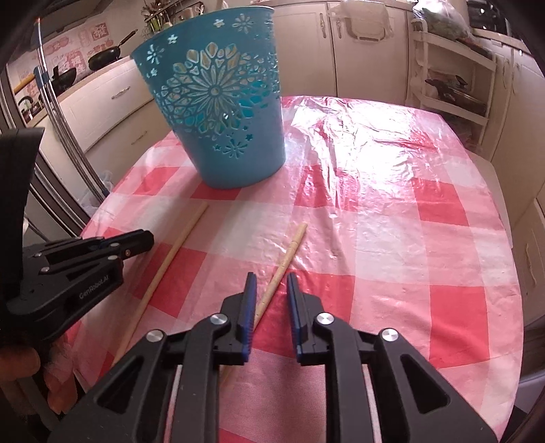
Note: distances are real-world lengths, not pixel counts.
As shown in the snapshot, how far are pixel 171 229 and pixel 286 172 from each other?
124 mm

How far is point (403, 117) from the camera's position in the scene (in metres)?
0.244

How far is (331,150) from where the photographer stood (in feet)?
0.696

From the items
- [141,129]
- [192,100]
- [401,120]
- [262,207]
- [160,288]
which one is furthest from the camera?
[141,129]

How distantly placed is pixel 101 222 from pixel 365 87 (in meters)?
1.128

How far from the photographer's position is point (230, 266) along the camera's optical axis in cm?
14.5

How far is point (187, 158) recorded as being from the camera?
261 millimetres

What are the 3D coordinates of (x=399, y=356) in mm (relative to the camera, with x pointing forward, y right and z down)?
(51, 43, 43)

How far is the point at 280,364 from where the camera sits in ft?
0.321

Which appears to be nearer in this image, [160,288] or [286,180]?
[160,288]

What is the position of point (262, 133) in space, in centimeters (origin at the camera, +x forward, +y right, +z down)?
(16.3, -0.9, -7.9)

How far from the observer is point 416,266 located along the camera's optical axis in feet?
0.381

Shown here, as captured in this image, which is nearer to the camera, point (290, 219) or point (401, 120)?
point (290, 219)

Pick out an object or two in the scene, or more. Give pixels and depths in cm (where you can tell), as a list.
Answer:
- tall blue cut-out basket [218,102]: 12.6 cm
- white shelf rack [456,85]

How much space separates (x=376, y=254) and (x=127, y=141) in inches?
53.15

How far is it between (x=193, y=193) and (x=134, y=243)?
0.282 ft

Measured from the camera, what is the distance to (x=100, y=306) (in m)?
0.136

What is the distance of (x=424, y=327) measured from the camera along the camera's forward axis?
89 millimetres
